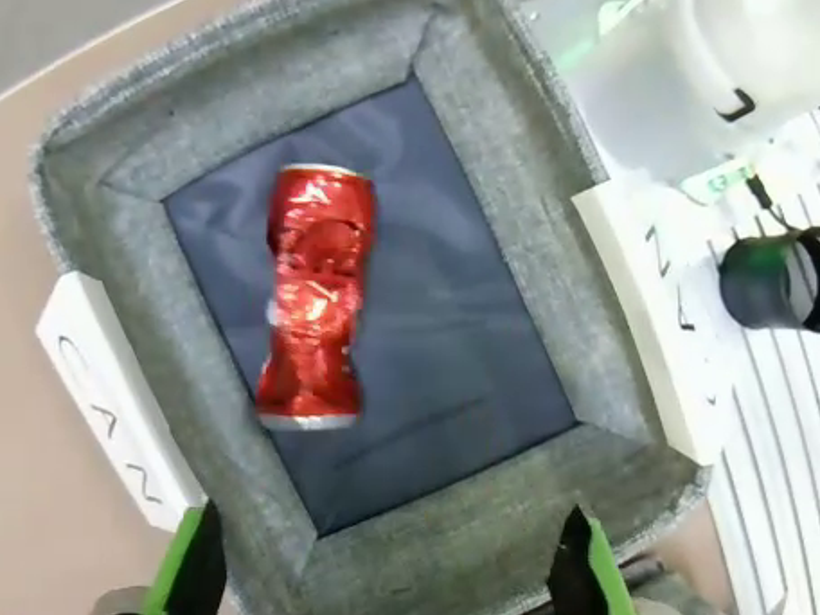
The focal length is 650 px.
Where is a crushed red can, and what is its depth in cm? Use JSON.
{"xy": [324, 205], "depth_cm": 30.6}
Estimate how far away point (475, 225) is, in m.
0.351
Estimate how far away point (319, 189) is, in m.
0.304
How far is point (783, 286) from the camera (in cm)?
41.9
